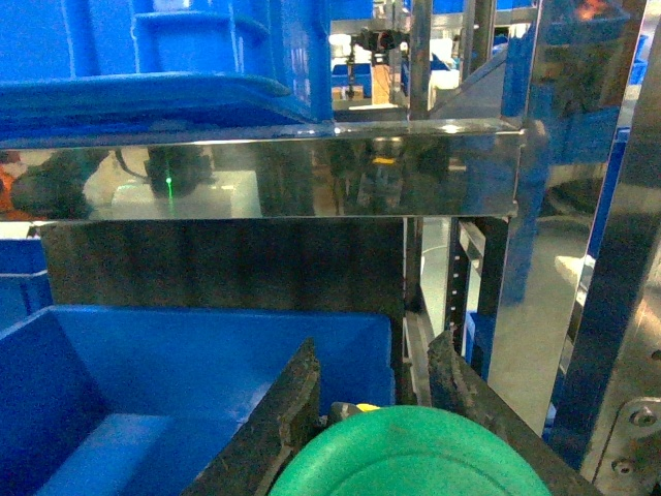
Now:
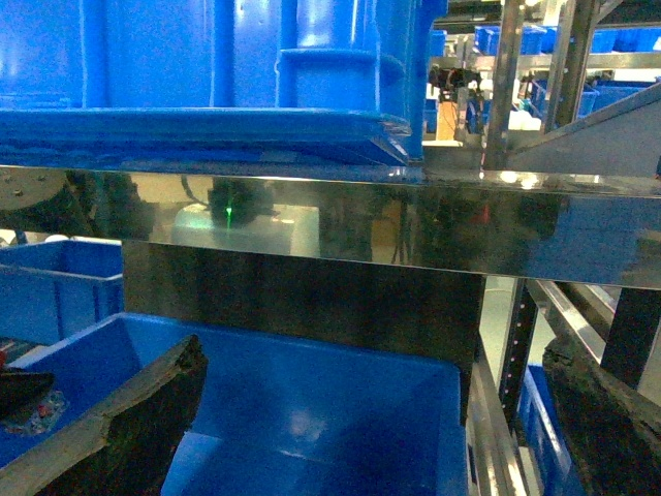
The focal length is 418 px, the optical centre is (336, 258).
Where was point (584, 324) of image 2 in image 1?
hidden
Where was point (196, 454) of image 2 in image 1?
[146, 433]
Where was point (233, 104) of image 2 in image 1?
[97, 73]
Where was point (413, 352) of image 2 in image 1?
[347, 309]
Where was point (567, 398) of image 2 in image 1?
on the gripper
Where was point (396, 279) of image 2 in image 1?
[322, 241]
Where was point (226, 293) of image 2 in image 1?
[159, 274]
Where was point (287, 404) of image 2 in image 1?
[233, 373]
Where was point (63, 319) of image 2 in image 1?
out of view
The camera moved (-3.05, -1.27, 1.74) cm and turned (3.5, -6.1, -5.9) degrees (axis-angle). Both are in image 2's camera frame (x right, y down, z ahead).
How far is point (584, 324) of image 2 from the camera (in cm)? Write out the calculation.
Same point in image 1: hidden, so can't triangulate
Estimated depth: about 53.8 cm
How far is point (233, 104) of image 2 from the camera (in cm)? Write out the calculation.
Same point in image 1: (97, 73)
Lens distortion: small
Corrected for the turn = (97, 73) rotated by (-3.5, 6.1, 5.9) degrees = (175, 92)
Parallax in x = 175 - 233 = -58 px
Pixels from centre = 175 - 336 = -161 px
Depth = (focal length * move right - pixels from centre * move ahead) / parallax = (418 * (-3.05) - (-161) * 1.74) / (-58) = (-1274.9 - (-280.14)) / (-58) = -994.76 / (-58) = 17.2 cm
